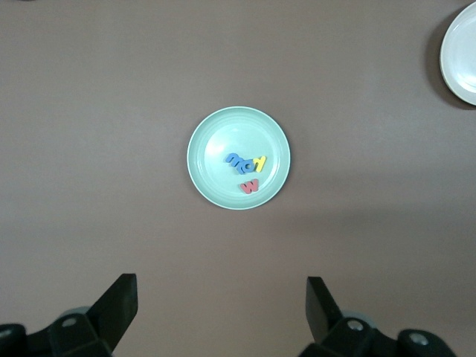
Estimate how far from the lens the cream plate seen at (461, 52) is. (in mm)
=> 544 mm
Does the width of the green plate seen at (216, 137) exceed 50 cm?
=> no
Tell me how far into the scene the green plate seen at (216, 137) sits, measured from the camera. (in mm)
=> 575 mm
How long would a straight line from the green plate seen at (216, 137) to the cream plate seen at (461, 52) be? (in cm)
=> 49.3 cm
